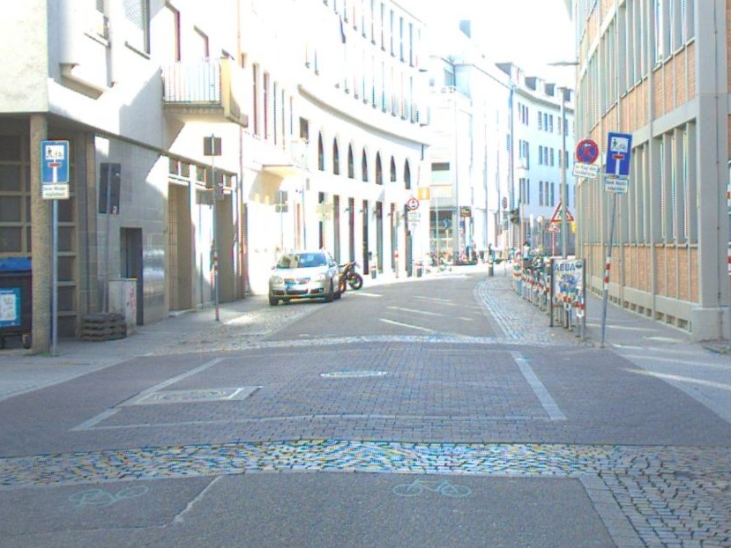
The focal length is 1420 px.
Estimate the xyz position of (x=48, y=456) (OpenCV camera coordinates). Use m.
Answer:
(-2.45, 1.35, 11.34)

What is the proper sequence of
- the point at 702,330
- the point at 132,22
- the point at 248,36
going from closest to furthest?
1. the point at 702,330
2. the point at 132,22
3. the point at 248,36

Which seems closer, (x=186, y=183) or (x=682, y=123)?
(x=682, y=123)

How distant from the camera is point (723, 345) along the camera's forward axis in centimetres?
2078

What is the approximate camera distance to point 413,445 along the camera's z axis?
36.7 ft

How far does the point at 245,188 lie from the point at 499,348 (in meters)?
23.8

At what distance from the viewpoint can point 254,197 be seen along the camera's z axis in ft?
151

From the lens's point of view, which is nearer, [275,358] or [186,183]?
[275,358]

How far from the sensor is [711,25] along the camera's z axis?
22090mm

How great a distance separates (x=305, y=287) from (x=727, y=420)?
2726cm

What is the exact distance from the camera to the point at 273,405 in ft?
45.7

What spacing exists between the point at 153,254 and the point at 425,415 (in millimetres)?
18543

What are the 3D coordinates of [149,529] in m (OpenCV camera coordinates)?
(-1.17, 1.33, 7.92)

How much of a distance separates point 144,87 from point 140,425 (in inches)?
687

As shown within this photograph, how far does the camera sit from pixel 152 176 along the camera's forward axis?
1202 inches

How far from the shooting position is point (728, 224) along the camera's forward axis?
22.1m

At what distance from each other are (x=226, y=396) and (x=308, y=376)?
2.12 meters

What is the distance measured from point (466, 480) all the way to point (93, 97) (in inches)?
686

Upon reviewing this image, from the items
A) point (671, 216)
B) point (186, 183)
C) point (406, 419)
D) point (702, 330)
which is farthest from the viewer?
point (186, 183)

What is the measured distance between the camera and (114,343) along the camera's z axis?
25.3m

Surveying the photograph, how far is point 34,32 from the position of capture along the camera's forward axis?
22683mm

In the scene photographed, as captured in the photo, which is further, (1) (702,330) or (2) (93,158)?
(2) (93,158)

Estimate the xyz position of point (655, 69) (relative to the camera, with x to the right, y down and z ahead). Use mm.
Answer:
(5607, -3793, 27182)
